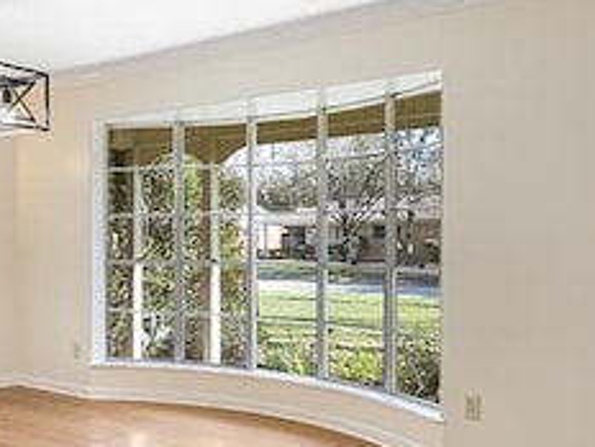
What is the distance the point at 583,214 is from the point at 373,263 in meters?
1.59

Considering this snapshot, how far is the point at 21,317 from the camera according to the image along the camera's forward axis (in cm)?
663

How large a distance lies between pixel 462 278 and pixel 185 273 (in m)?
2.55

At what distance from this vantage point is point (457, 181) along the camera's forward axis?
421 cm

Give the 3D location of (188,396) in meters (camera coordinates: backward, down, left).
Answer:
(-5.85, 1.28, 0.80)

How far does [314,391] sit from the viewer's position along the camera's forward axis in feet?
17.1

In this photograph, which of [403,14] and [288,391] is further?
[288,391]

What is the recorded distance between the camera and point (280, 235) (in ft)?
18.4

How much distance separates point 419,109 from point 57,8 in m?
2.17

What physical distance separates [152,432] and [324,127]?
229 centimetres

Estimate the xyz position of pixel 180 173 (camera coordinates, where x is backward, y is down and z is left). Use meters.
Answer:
(-6.05, -0.38, 0.89)

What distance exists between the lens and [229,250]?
5.88 metres

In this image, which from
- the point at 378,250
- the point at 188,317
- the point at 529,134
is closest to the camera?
the point at 529,134

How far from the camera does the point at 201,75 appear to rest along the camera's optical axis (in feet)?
18.2

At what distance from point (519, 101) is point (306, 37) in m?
1.52

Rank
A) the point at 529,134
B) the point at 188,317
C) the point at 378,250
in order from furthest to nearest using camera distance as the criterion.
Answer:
1. the point at 188,317
2. the point at 378,250
3. the point at 529,134

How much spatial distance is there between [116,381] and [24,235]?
153cm

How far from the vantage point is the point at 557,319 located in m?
3.85

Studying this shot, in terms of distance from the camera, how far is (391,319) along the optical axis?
16.1 ft

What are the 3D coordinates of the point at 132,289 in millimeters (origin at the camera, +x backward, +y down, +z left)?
(-6295, 519, 1313)

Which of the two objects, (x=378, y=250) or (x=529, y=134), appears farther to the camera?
(x=378, y=250)

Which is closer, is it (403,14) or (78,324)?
(403,14)

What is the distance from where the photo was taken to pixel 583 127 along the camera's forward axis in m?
3.78
